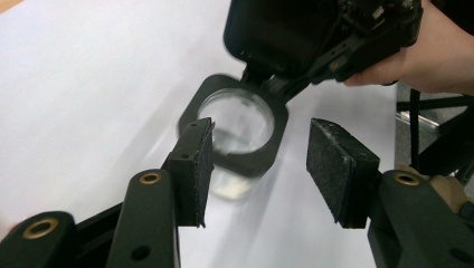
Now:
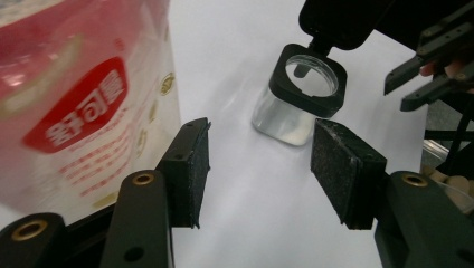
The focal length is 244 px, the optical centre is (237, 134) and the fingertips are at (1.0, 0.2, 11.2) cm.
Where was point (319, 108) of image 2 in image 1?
[242, 170]
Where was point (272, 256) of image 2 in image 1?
out of view
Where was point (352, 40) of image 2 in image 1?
[294, 66]
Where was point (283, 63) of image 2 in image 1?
[200, 101]
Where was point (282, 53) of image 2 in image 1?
[200, 87]
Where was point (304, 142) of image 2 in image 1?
[243, 195]
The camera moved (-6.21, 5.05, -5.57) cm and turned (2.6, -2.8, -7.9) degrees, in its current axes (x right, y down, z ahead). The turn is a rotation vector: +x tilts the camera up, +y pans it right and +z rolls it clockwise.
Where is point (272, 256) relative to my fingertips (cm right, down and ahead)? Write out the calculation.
Match in image 1: out of view, so can't triangulate
Depth by eye ≈ 22.9 cm
Right of the camera ≈ 3.3 cm
Down from the camera ≈ 11.6 cm
Offset = (right, down, depth) - fingertips = (3.3, 11.6, 22.9) - (1.0, 0.2, 11.2) = (2.3, 11.4, 11.7) cm
Would the fingertips close on that exact spot? no
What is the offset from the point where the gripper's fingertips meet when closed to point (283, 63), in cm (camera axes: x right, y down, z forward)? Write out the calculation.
Match in image 1: (200, 101)
Lens distortion: small
With the camera's turn undone = (200, 101) rotated by (-2.6, 2.8, 7.9) degrees = (216, 108)
Disparity in x = 216 - 283 = -67 px
Pixels from centre = 216 - 237 = -21 px
Depth = (focal length × move right - pixels from centre × move ahead) / disparity = (244 × (-6.21) - (-21) × (-5.57)) / (-67) = (-1515.24 - 116.97) / (-67) = -1632.21 / (-67) = 24.4 cm
Right of the camera = (x - centre x) × depth / focal length = (283 - 237) × 24.4 / 244 = 4.6 cm
Down from the camera = (y - centre y) × depth / focal length = (63 - 134) × 24.4 / 244 = -7.1 cm
Offset = (right, down, depth) - fingertips = (4.6, -7.1, 24.4) - (1.0, 0.2, 11.2) = (3.6, -7.3, 13.2) cm
Would the fingertips close on that exact spot? no
